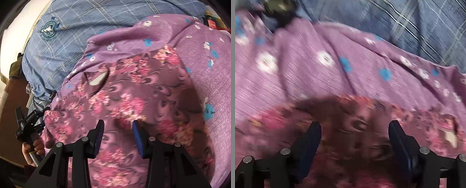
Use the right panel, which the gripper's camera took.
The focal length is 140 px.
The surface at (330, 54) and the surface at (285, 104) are 8.7 cm apart.
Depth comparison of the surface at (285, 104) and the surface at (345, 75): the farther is the surface at (345, 75).
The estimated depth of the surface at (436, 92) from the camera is 21.5 cm.
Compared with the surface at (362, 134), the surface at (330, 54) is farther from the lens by 3.4 cm.
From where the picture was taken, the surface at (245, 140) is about 8.6 cm away.
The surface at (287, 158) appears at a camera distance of 7.0 cm.
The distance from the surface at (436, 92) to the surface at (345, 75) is 16.6 cm.
